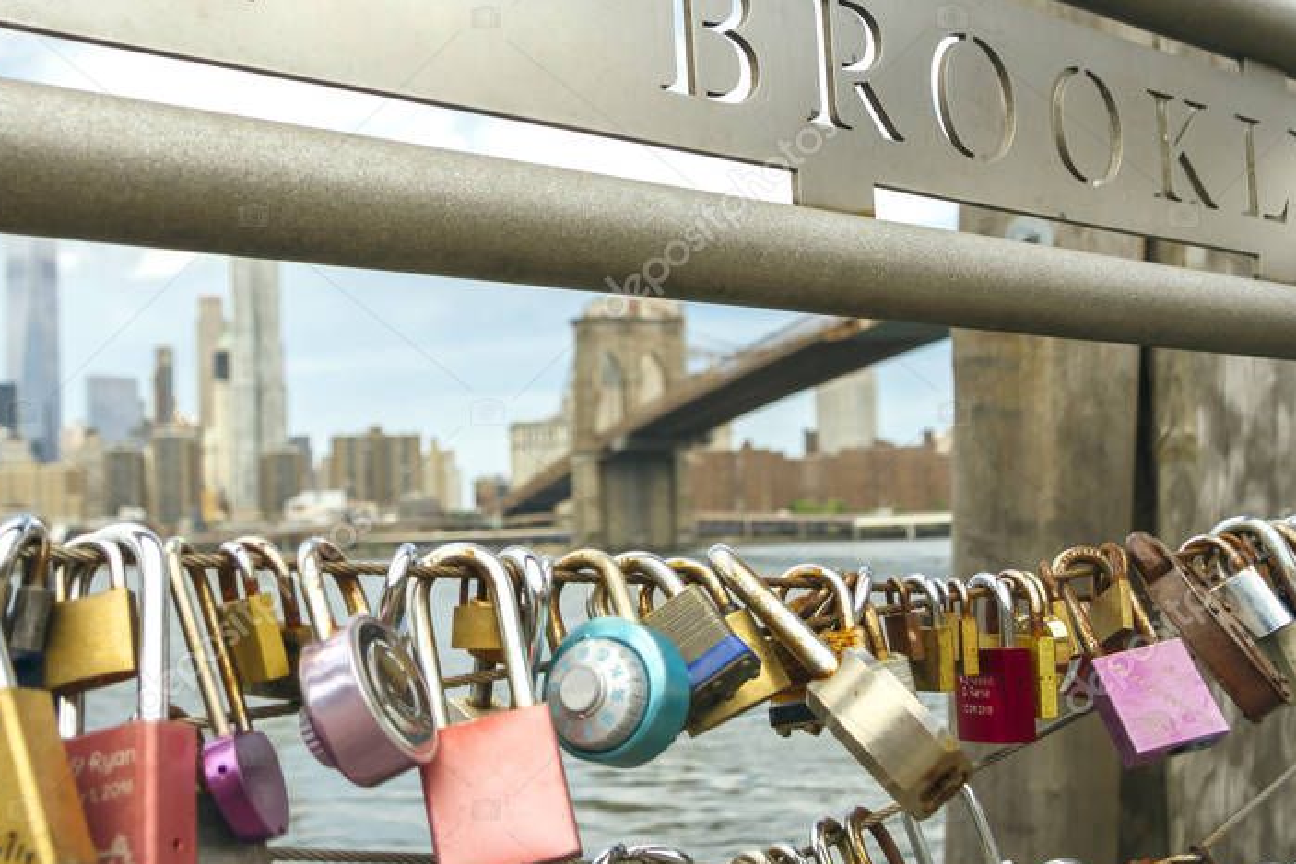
<question>what depth is the light pink padlock at 360,678 at
(in cm)</question>
<answer>around 62.0 centimetres</answer>
<question>what depth is the blue combination lock at 612,675 at
(in cm)</question>
<answer>around 68.3 centimetres</answer>
<question>what depth is the silver padlock at 860,700 at
(in cm)</question>
<answer>around 71.4 centimetres</answer>
<question>what depth is the padlock at 137,776 at
(in cm)</question>
<answer>around 57.9 centimetres</answer>
<question>what depth is the purple padlock at 229,721 at
(in cm)</question>
<answer>around 66.0 centimetres</answer>
<question>what depth is point 848,174 at
(in cm)</question>
<answer>around 89.0 centimetres</answer>
